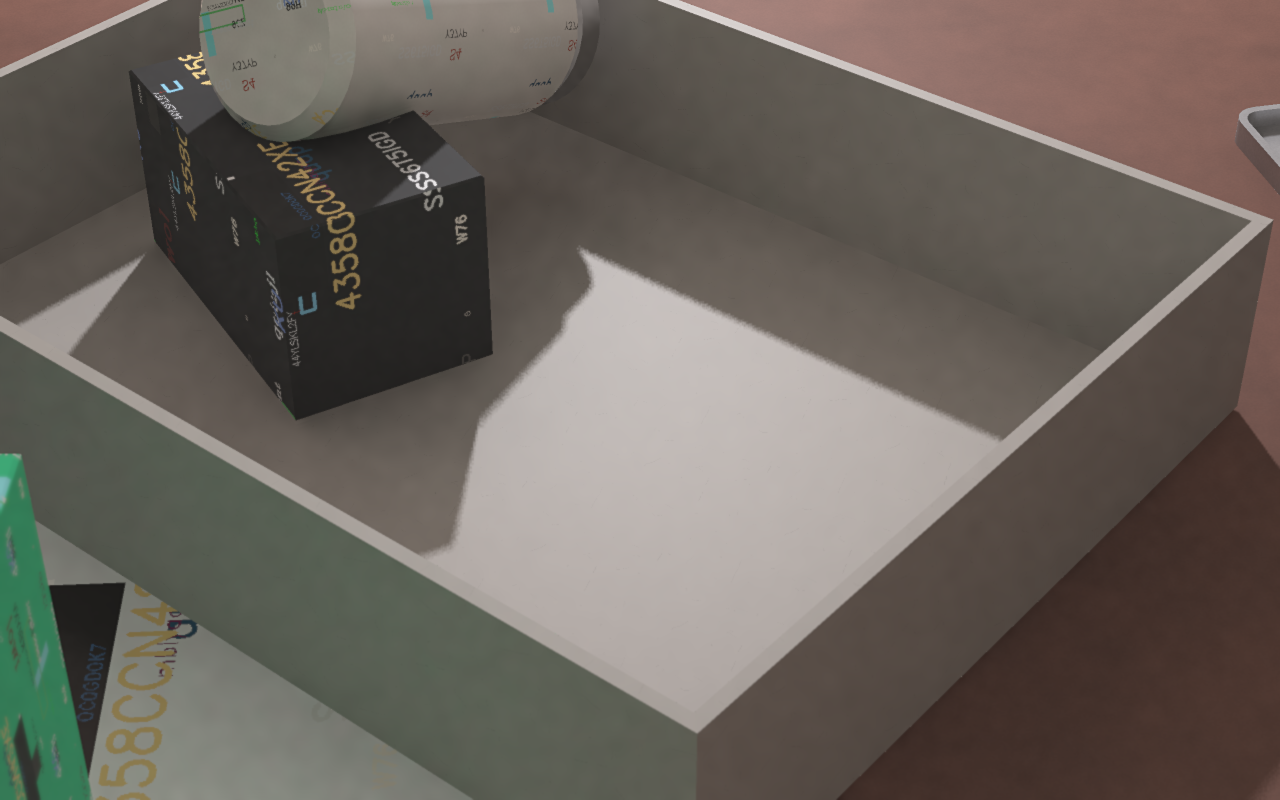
viewer distance to the box at [318, 241]	73.0 cm
the surface at [267, 594] observed depth	65.1 cm
the surface at [1244, 204] compared to the surface at [41, 582], nearer	the surface at [41, 582]
